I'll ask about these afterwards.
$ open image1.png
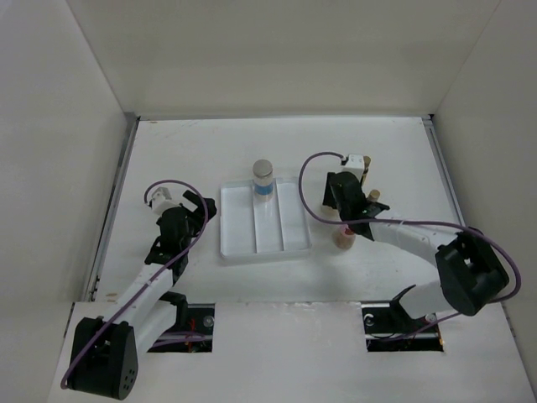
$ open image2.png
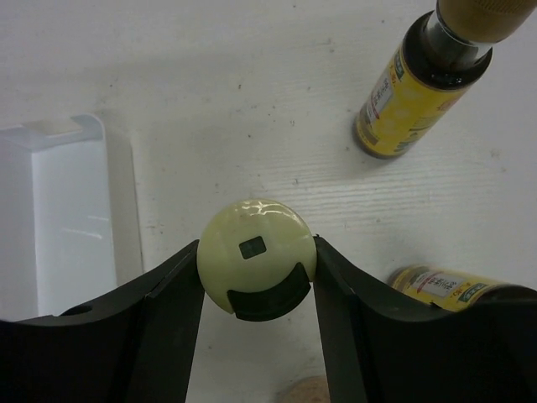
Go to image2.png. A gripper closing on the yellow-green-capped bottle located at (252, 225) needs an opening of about 0.044 metres.
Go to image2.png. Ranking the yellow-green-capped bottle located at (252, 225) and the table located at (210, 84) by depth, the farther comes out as the table.
